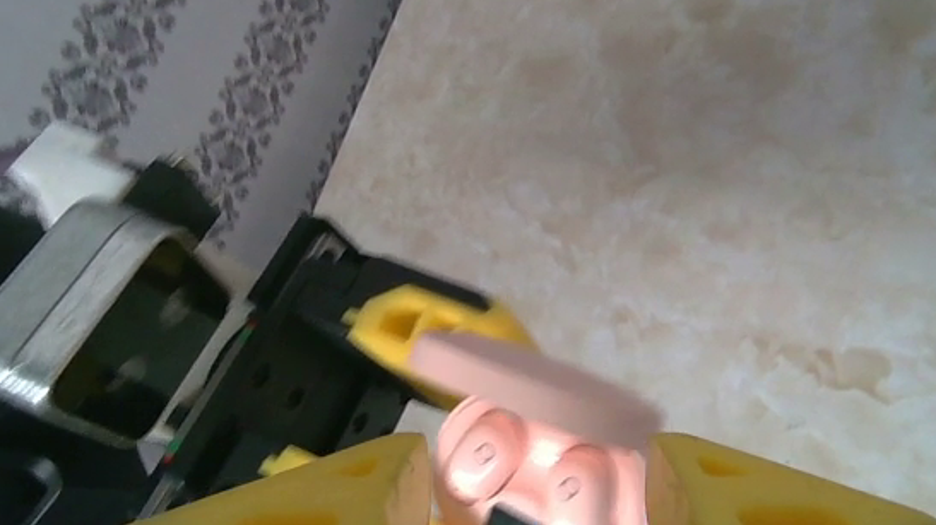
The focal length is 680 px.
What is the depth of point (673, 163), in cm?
47.7
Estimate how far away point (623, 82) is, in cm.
52.1
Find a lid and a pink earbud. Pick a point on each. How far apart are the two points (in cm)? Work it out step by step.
Lid: pixel (539, 387), depth ≈ 13.0 cm
Pink earbud: pixel (580, 477), depth ≈ 14.9 cm
Gap across the image ≈ 2.7 cm
Depth gap = 14.9 - 13.0 = 1.9 cm
Distance = √(gap across the image² + depth gap²) = √(2.7² + 1.9²) = 3.3 cm
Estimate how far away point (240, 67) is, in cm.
66.6
